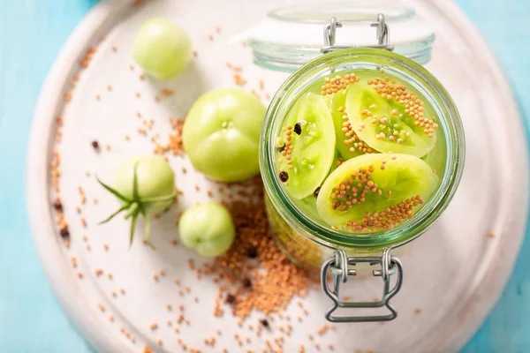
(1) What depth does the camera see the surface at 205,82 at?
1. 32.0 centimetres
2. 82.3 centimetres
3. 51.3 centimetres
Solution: 3.
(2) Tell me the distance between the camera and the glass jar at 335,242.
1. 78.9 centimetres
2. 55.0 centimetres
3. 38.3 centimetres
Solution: 3.
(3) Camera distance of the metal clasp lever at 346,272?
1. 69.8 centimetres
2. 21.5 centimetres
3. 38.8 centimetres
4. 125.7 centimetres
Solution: 3.
